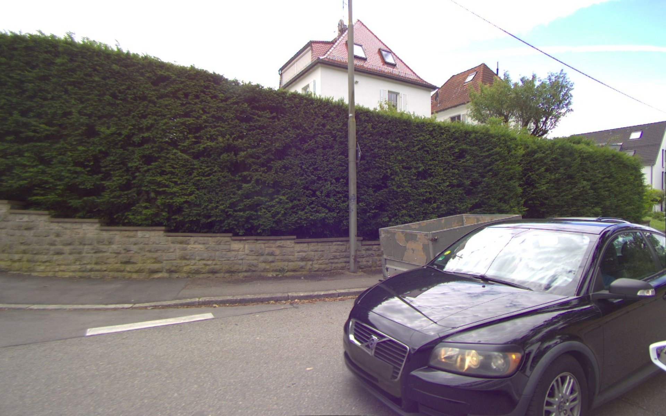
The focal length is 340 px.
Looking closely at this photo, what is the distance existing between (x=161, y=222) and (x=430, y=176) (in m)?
6.52

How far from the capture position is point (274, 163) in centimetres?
716

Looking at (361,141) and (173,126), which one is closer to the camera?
(173,126)

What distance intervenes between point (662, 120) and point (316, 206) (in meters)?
62.0

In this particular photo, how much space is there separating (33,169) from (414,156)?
26.3 feet

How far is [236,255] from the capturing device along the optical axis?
7036mm

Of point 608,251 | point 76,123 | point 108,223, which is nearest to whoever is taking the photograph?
point 608,251

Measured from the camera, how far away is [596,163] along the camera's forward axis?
14052 mm

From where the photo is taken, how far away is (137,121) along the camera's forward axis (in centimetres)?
640

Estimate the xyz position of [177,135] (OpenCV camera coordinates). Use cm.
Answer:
(-305, -140, 657)

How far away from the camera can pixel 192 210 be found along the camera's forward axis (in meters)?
6.77

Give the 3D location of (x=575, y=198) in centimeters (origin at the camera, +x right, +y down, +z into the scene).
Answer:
(919, -43, 1308)

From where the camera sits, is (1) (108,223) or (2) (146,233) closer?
(2) (146,233)

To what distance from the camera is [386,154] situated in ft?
27.5

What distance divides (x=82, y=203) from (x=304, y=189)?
14.7 feet

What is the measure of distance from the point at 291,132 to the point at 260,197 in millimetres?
1478

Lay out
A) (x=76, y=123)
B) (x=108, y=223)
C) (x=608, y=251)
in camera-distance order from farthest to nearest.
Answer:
1. (x=108, y=223)
2. (x=76, y=123)
3. (x=608, y=251)

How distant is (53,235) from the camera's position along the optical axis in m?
6.58

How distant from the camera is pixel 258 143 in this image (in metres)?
7.97

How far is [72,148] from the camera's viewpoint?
6.41 metres

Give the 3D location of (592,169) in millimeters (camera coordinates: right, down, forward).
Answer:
(10488, -1628, 13912)

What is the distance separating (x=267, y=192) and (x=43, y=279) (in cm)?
441

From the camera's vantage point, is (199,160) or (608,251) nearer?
(608,251)
